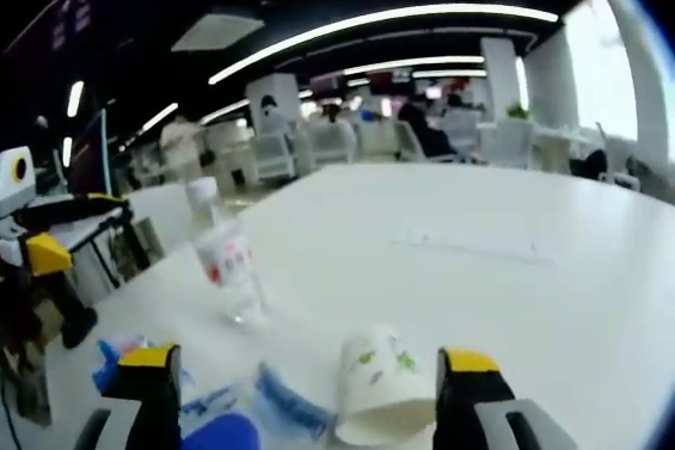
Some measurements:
(1) Which side of the frame, right or left, would you cut away to lose the paper cup while keeping the bottle located at (219, 239)?
Solution: right
(2) Which would a lidar pulse from the camera bounce back from later: the bottle located at (219, 239) or the paper cup?
Solution: the bottle
(3) On the horizontal interval spanning the centers of the bottle located at (219, 239) and the paper cup, which end, left or right, is the paper cup at?
Solution: right
(4) If the two objects were slid sideways until they lined up along the camera's line of sight, which would be blocked from view, the paper cup or the bottle located at (219, 239)?
Solution: the bottle
